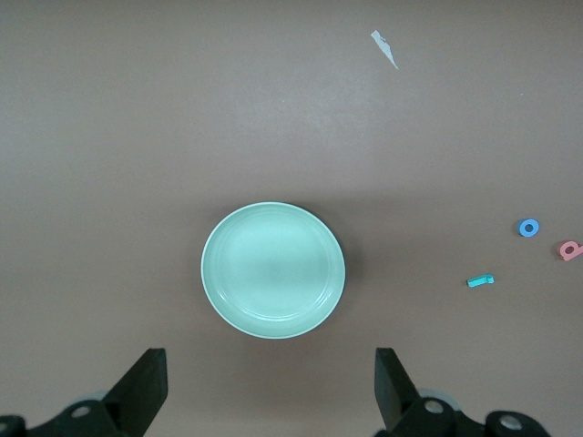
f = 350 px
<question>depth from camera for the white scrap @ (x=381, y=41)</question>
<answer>Roughly 17 inches from the viewpoint.</answer>
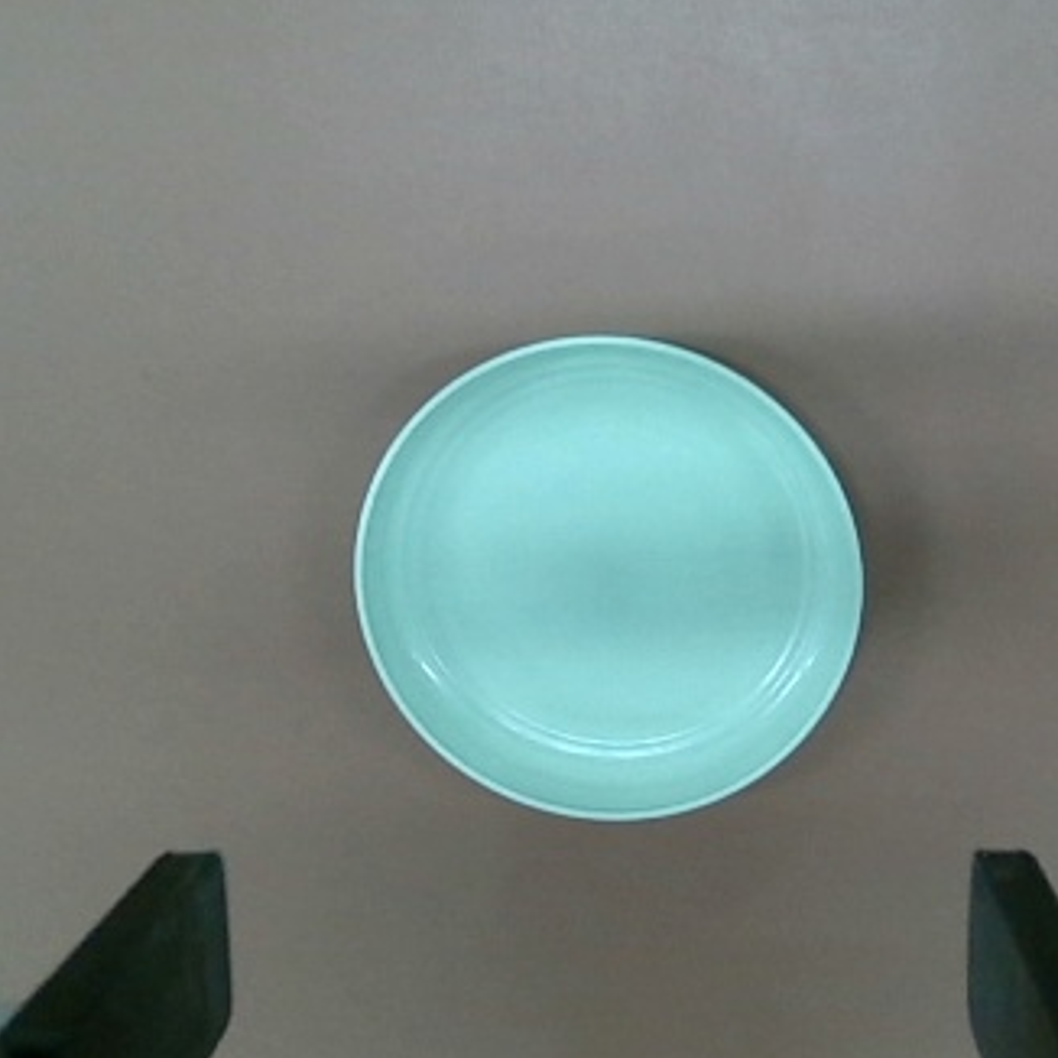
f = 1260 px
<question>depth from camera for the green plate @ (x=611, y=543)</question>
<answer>Roughly 20 inches from the viewpoint.</answer>
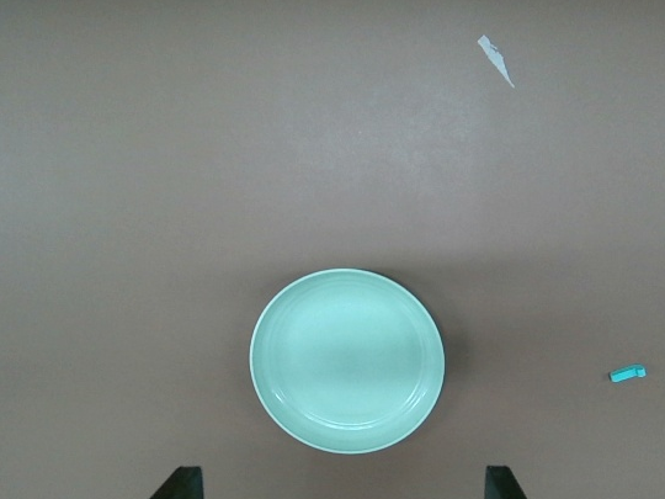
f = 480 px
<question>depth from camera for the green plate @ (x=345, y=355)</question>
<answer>Roughly 20 inches from the viewpoint.</answer>
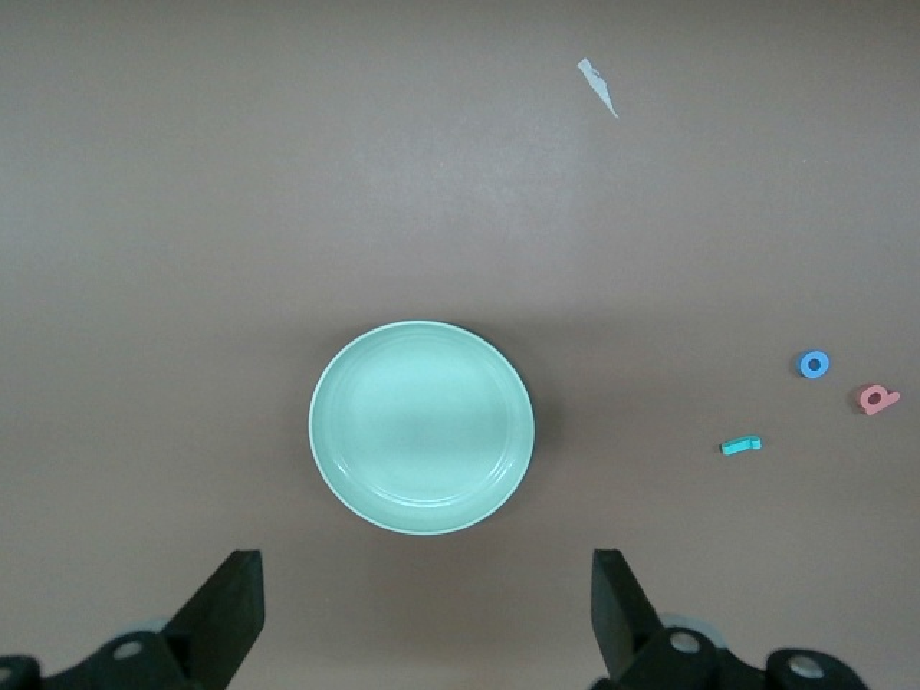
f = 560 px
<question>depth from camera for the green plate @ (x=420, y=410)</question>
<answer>Roughly 20 inches from the viewpoint.</answer>
